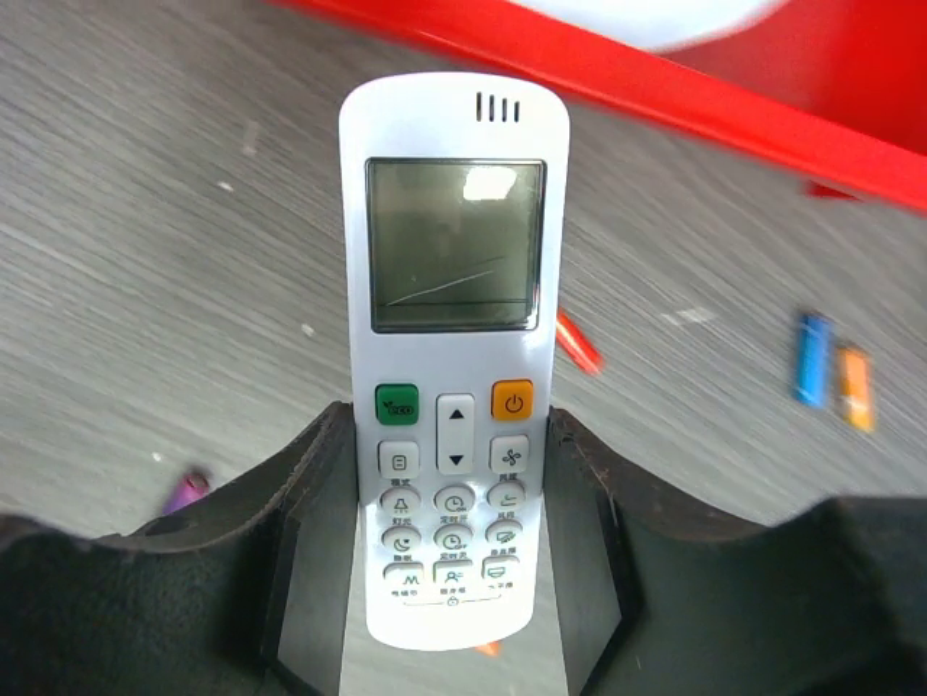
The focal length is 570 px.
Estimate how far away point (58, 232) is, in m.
0.180
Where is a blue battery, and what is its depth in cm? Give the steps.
Pixel: (816, 326)
Edge pixels: (810, 404), (816, 313)
Apparent size = sqrt((816 - 810)**2 + (404 - 313)**2) = 91 px
Real size ~ 4.3 cm
Depth = focal length * real size / apparent size = 570 * 4.3 / 91 = 26.9 cm
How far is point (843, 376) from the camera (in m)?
0.269
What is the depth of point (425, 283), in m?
0.118
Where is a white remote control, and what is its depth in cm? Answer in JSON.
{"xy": [455, 155], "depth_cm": 11.0}
